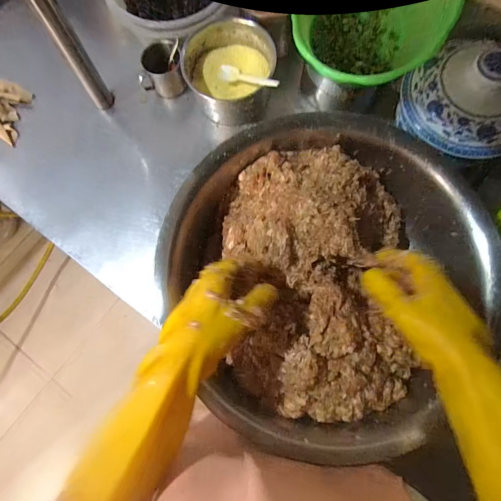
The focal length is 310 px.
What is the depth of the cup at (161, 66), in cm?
58.3
